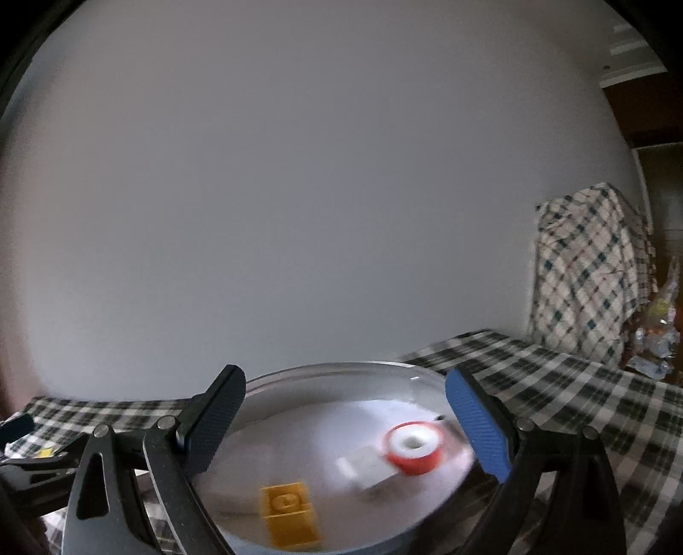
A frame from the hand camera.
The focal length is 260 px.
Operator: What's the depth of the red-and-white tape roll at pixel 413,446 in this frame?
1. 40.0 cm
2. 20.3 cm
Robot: 2
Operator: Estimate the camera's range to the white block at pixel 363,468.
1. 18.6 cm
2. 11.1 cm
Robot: 1
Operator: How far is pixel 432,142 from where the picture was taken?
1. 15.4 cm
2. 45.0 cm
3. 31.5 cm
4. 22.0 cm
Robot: 2
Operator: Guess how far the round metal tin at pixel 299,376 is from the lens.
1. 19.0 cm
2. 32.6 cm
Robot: 2
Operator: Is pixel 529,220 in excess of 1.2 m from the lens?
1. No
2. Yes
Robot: 1
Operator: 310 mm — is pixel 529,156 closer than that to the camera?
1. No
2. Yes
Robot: 1
